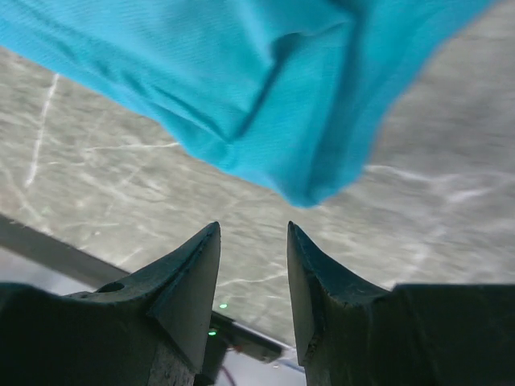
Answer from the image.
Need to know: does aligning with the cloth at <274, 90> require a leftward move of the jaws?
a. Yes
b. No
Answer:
b
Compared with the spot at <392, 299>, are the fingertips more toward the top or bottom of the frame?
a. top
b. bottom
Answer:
a
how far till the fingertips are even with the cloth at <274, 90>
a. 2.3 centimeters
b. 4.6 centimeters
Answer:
b
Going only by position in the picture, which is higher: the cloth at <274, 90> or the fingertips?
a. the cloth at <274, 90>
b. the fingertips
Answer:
a
